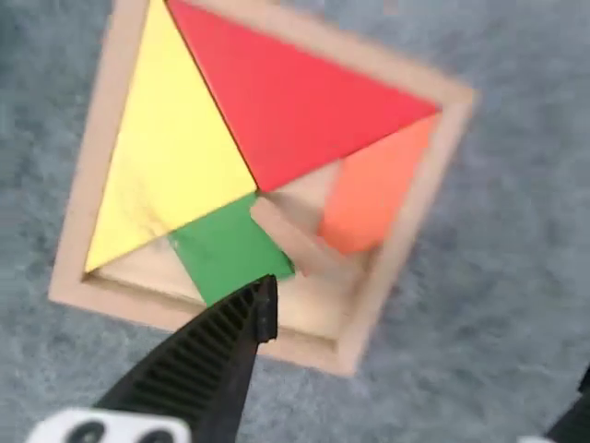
I'm trying to figure out if pixel x=58, y=100 or pixel x=291, y=292 is closer to the camera. Which?
pixel x=58, y=100
Looking at this photo, what's the depth of pixel x=279, y=355 (mm)? Leave out the unit.
168
How far is pixel x=548, y=291 beyond pixel x=203, y=287 as seen from the camera (mm)? Leave out the unit.
28
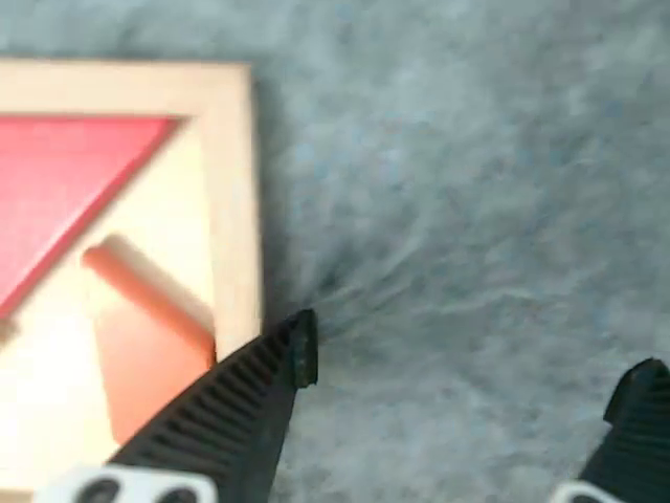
Looking at this photo, what's the depth of pixel x=590, y=126 (mm)? Leave out the unit.
108
